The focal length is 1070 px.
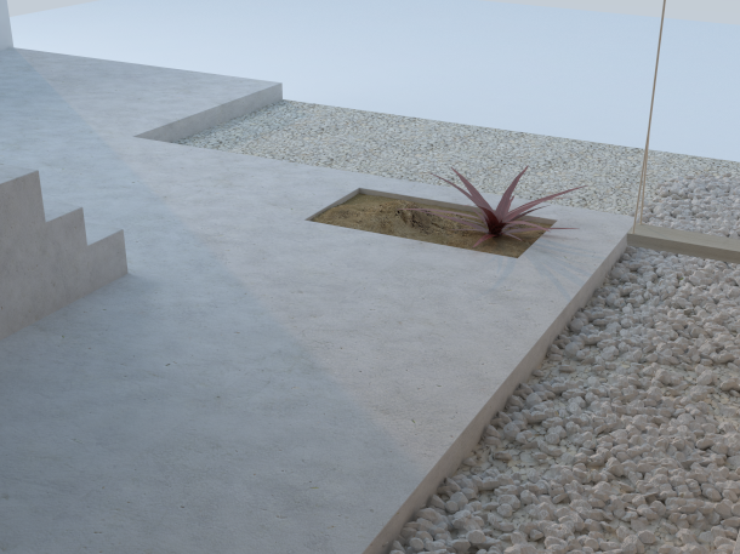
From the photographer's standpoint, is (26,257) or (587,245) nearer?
(26,257)

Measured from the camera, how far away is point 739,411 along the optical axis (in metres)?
3.45

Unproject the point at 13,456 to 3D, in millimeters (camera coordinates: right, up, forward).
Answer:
(-989, -502, 3020)

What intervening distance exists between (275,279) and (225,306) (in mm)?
311

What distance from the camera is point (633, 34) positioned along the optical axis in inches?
555

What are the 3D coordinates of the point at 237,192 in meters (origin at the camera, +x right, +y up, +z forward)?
(-0.63, 0.40, 5.26)

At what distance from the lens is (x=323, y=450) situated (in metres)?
3.05

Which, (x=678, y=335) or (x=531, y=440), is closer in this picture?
(x=531, y=440)

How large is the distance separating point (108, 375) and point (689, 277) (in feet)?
8.02

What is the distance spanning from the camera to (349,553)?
2.59 m

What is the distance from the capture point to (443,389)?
3387 millimetres

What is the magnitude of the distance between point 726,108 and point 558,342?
723 cm

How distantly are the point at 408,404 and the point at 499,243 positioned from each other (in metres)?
1.57

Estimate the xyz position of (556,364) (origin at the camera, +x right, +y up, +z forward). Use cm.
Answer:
(67, -31, 381)

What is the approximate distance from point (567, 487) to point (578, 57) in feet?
33.6

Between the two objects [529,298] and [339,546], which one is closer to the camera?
[339,546]

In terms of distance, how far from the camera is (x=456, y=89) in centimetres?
1091

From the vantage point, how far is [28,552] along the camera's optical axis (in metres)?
2.61

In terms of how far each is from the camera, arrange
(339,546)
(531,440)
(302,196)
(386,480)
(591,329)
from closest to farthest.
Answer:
(339,546)
(386,480)
(531,440)
(591,329)
(302,196)

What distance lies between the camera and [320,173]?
5.55m

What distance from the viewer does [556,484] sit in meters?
3.01

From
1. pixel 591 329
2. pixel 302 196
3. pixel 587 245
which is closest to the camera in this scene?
pixel 591 329

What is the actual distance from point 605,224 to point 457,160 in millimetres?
1521
